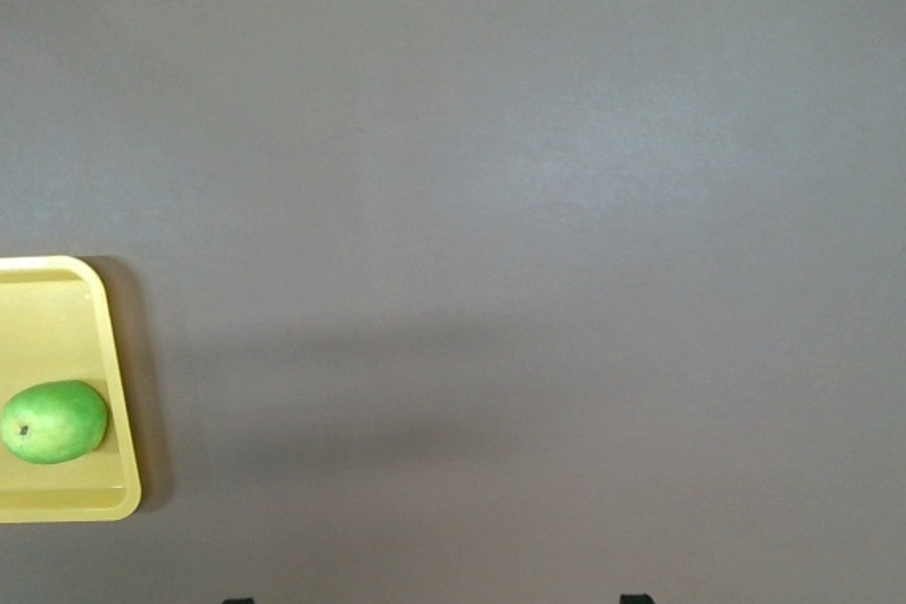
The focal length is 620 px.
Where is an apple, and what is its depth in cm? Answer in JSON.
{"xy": [54, 420], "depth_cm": 55.8}
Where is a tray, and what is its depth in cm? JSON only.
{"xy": [46, 310], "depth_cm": 59.6}
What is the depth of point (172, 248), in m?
0.573
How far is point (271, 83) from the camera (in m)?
0.532
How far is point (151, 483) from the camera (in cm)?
63.4
